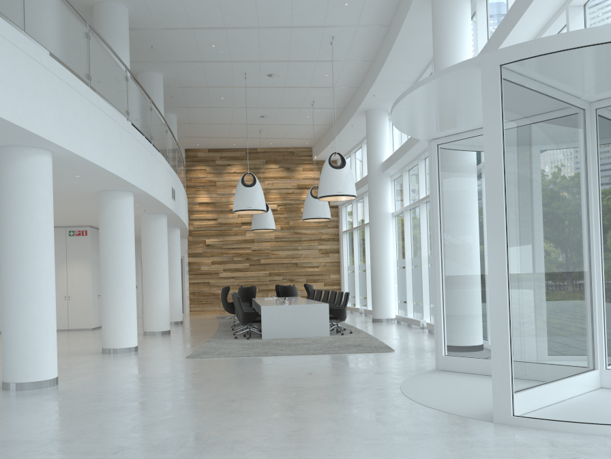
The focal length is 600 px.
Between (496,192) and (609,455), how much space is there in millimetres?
2229

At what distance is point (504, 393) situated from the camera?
505cm

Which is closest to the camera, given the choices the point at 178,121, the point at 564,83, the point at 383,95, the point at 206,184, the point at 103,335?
the point at 564,83

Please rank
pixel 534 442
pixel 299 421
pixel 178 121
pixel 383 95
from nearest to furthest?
1. pixel 534 442
2. pixel 299 421
3. pixel 383 95
4. pixel 178 121

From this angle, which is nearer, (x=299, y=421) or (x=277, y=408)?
(x=299, y=421)

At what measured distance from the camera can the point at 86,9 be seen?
12.2m

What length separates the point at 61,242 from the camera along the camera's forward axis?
1791 cm

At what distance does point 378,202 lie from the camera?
17484 millimetres

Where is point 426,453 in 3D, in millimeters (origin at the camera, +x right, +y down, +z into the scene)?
(874, 1615, 4262)

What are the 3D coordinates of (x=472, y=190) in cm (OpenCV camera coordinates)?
(216, -49, 784)

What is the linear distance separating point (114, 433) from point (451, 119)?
5.05 metres

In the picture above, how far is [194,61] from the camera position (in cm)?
1508

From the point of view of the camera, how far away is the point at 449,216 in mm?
8078

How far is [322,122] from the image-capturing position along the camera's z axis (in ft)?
69.7

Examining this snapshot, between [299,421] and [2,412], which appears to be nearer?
[299,421]

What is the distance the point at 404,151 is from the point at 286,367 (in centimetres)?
794

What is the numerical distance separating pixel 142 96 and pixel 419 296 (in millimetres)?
8467

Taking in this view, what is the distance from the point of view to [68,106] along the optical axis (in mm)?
8201

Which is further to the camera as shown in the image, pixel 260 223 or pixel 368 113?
pixel 260 223

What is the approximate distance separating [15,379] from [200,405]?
285cm

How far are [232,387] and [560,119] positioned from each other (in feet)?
15.3

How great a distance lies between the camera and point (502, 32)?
8.11m

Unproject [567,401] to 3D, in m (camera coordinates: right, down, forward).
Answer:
(2.10, 1.37, 4.76)
